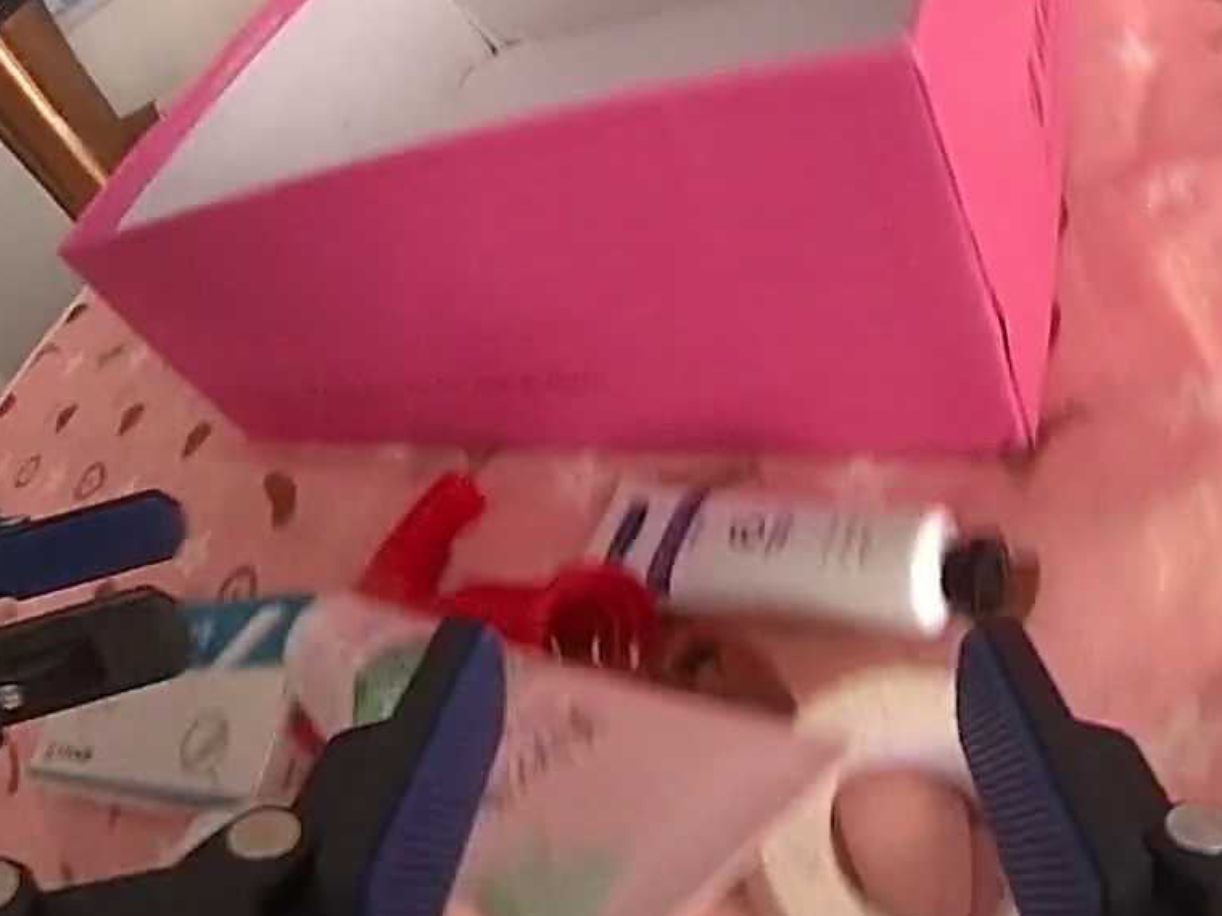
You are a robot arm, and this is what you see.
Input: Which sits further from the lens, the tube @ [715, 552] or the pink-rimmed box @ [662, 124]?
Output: The tube.
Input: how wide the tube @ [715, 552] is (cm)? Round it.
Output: 2 cm.
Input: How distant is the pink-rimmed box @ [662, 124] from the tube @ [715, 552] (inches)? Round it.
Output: 4 in.
